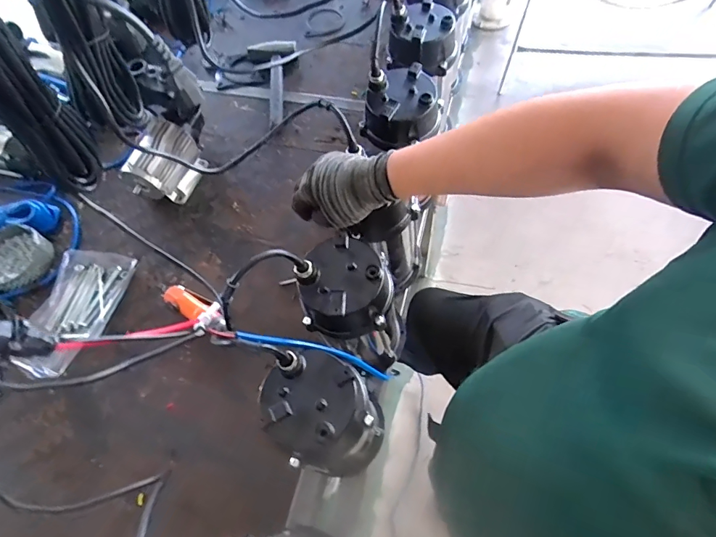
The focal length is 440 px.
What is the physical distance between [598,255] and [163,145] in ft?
4.784

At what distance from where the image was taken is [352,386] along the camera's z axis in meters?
0.492

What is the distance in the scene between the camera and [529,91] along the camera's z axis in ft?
6.757

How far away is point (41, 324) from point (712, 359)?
957mm

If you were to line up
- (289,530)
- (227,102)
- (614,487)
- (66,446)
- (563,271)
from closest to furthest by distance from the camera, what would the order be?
1. (614,487)
2. (289,530)
3. (66,446)
4. (227,102)
5. (563,271)

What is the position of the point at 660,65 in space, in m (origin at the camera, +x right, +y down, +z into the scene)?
(1.259, -0.845, 1.836)

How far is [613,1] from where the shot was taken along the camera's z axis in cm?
190.7

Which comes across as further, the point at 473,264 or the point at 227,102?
the point at 473,264

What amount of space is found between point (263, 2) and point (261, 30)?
0.645ft

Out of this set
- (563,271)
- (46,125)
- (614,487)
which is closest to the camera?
(614,487)

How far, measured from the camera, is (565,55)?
1866 mm

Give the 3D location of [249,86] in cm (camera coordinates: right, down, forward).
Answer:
(-26.4, -44.1, 105.9)

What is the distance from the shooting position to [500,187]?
1.562ft

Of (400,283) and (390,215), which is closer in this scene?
(390,215)

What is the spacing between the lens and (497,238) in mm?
1652

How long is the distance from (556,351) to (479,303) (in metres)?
0.373

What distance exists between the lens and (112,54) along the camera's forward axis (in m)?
0.513

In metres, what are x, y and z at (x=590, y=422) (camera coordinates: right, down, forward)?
(0.162, 0.107, 0.307)

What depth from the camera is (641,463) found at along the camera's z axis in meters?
0.253

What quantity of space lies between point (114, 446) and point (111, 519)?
10.9 centimetres

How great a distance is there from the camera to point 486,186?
1.584 ft

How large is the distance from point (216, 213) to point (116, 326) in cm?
28.9

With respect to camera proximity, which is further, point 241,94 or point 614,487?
point 241,94
